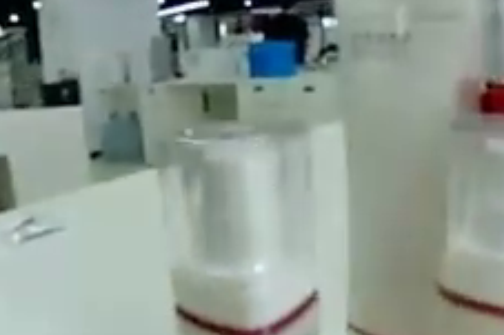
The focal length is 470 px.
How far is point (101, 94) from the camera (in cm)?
415.5
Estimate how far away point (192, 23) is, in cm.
490.9
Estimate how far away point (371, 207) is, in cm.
15.4
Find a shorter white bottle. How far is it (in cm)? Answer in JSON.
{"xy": [243, 269], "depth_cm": 9.7}
